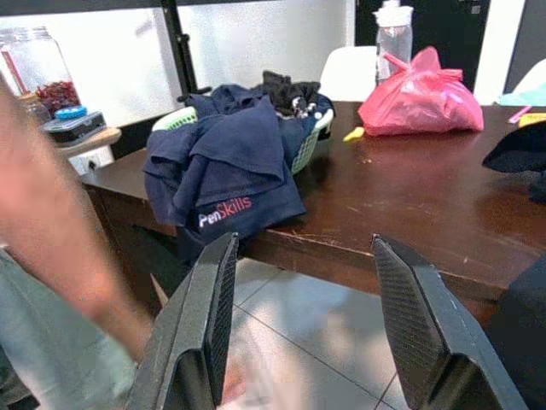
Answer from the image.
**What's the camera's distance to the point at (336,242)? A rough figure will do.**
Roughly 40 centimeters.

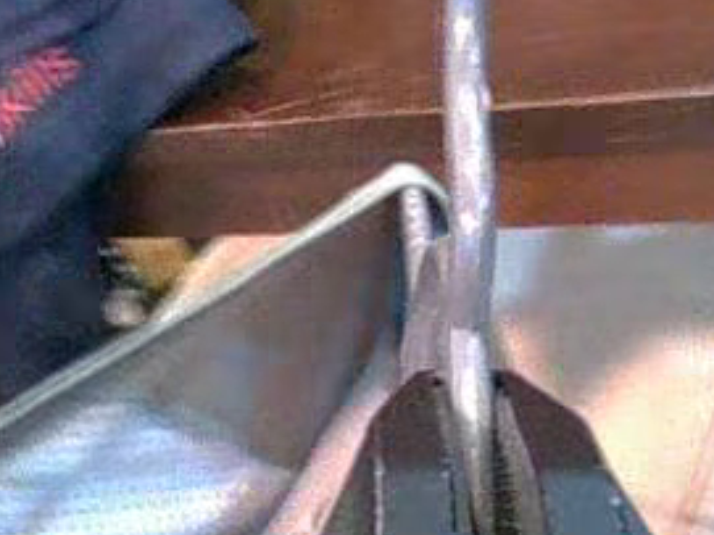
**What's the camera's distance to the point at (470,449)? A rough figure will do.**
Roughly 9 centimeters.

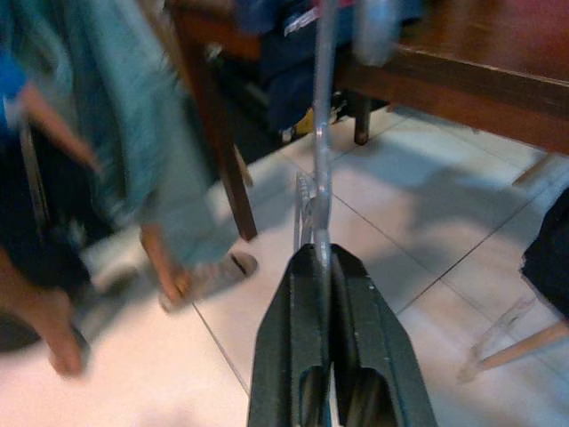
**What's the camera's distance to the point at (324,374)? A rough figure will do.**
Roughly 7 centimeters.

